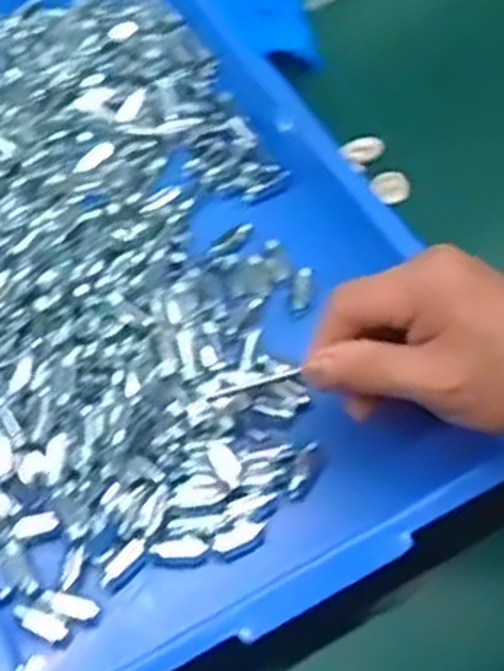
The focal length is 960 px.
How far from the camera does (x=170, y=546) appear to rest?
0.47 metres

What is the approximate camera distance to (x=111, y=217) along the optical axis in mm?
539

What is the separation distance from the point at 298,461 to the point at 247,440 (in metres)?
0.03

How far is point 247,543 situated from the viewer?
1.545 feet

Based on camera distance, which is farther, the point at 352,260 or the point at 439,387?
the point at 352,260

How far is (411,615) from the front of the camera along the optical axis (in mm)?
480

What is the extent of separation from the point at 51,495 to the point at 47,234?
0.14 meters

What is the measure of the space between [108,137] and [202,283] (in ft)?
0.38

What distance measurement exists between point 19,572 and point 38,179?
218mm

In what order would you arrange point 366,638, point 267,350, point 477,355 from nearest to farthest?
point 477,355
point 366,638
point 267,350

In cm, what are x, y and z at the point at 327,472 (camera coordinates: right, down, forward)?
(3.7, 6.8, 48.8)

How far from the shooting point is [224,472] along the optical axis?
1.549ft

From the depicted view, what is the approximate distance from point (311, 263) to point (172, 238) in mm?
82

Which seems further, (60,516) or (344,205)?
(344,205)

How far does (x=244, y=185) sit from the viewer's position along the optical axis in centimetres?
57.2

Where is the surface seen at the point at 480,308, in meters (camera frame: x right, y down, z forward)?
(0.095, -0.012, 0.419)

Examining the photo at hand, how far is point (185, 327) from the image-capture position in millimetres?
512

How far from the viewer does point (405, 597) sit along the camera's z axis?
482mm

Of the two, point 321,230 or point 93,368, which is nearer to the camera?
point 93,368

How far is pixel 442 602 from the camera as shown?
481 millimetres

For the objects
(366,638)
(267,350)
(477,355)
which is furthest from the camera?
(267,350)

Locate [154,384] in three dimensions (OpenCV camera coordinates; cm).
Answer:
(-5.0, 2.4, 48.2)

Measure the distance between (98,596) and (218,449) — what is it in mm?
91
